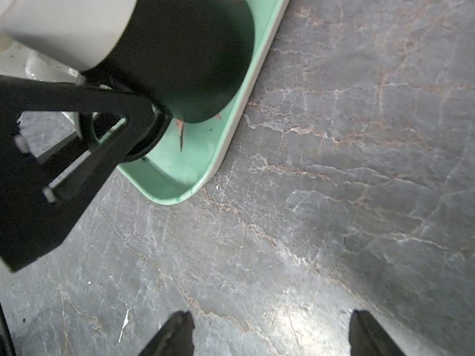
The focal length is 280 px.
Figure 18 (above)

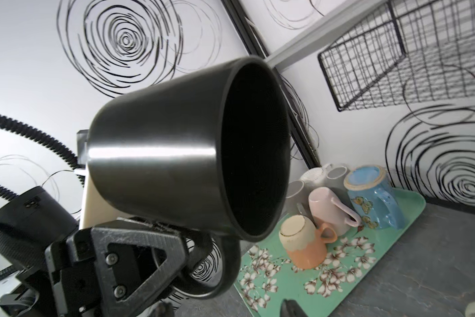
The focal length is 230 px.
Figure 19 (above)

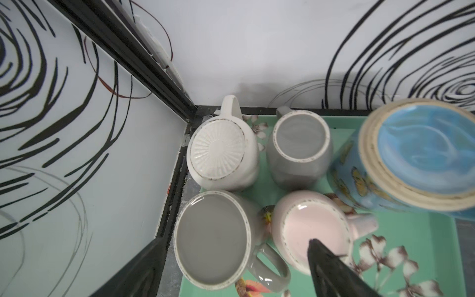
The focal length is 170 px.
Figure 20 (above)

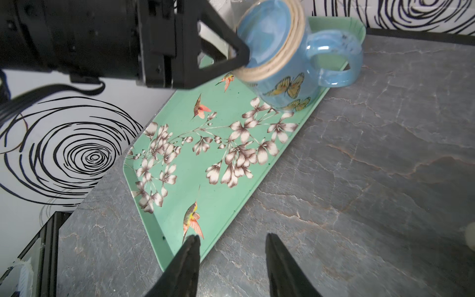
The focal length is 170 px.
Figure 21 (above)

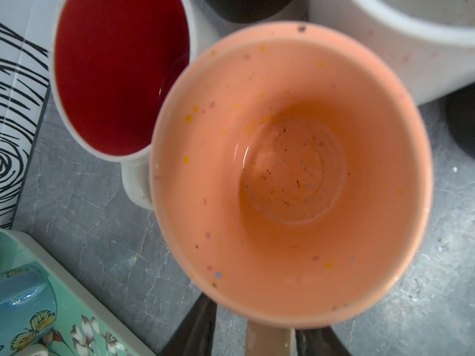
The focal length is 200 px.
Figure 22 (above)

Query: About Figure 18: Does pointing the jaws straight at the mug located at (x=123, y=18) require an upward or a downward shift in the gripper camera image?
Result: Up
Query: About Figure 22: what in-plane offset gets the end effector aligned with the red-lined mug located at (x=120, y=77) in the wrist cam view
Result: 8.0 cm to the left and 8.6 cm up
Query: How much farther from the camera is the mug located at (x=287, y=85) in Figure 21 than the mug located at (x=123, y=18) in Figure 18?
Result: 6.1 cm
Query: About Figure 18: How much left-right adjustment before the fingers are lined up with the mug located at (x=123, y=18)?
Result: 6.1 cm to the left
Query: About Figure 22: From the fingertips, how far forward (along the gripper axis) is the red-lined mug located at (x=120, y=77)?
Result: Roughly 7.3 cm
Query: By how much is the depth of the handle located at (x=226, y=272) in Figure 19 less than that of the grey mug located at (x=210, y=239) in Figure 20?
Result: 2.3 cm
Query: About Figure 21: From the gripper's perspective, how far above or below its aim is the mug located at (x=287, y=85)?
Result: 6.3 cm up
